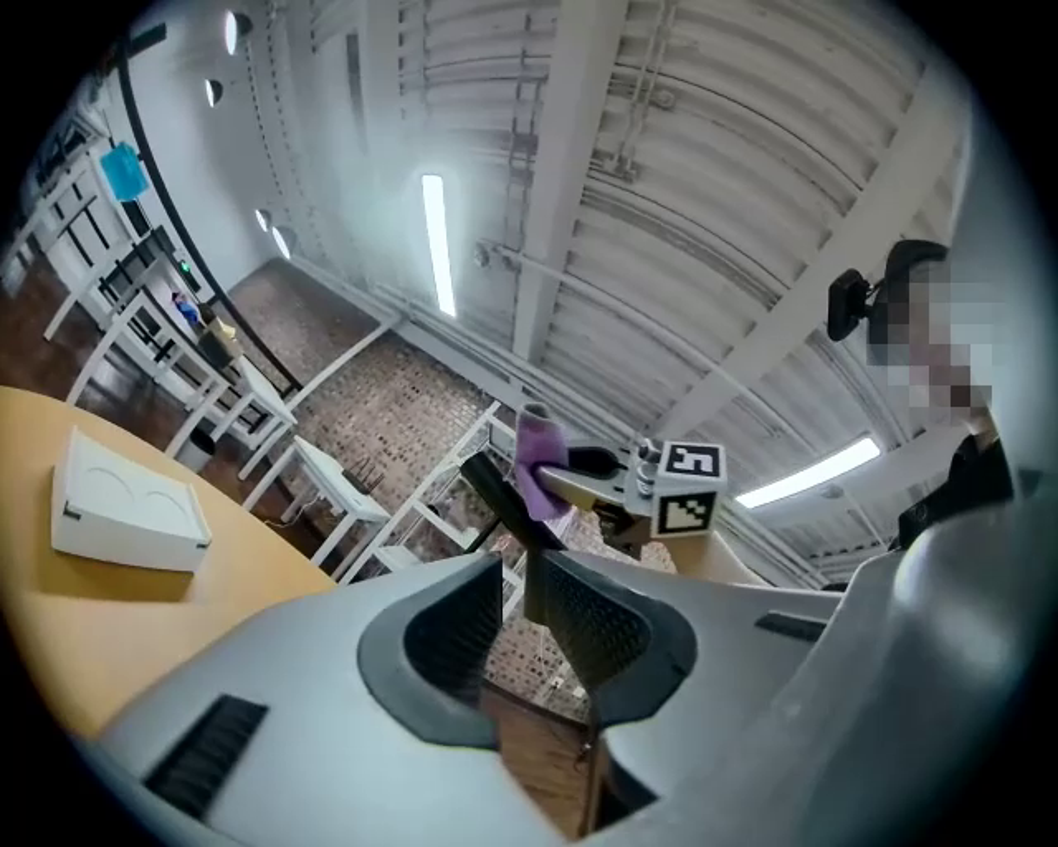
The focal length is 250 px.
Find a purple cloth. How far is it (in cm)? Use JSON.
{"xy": [538, 437], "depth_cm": 25.8}
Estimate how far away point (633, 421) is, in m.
2.711
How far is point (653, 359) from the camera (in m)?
2.016
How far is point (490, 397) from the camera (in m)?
2.821
